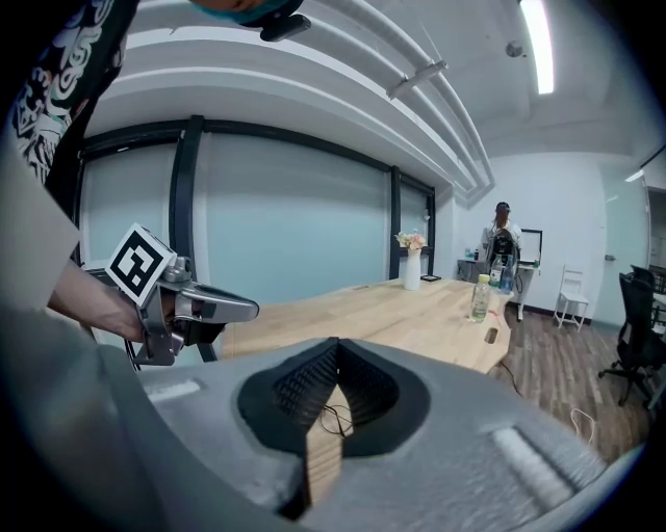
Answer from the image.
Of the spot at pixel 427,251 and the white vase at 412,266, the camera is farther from the spot at pixel 427,251.
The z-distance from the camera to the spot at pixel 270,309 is 64cm.
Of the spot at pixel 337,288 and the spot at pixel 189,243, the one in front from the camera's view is the spot at pixel 189,243.
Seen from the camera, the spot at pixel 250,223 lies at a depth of 98cm.
